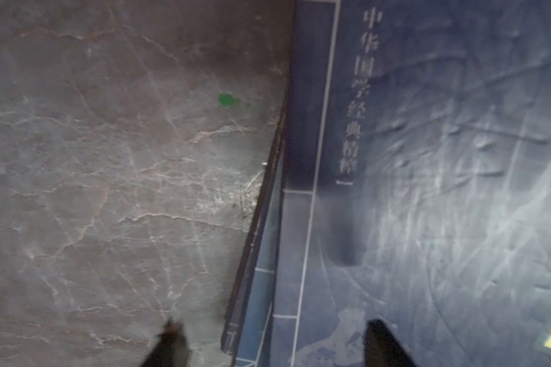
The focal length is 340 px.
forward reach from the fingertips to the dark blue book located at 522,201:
9 millimeters
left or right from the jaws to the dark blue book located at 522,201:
right
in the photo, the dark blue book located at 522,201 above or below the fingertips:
above
